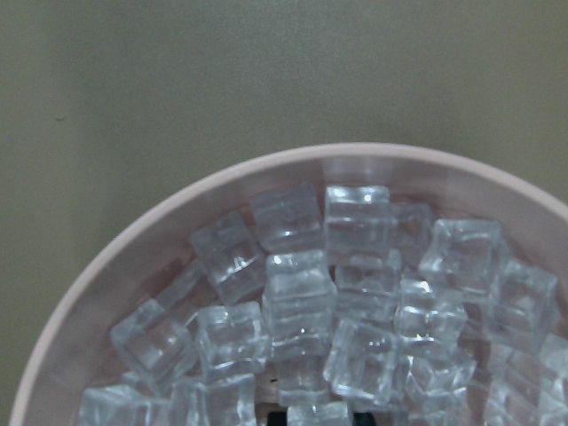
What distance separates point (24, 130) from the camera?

around 0.21 meters

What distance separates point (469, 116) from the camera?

around 0.21 meters

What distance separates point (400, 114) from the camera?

around 0.21 meters

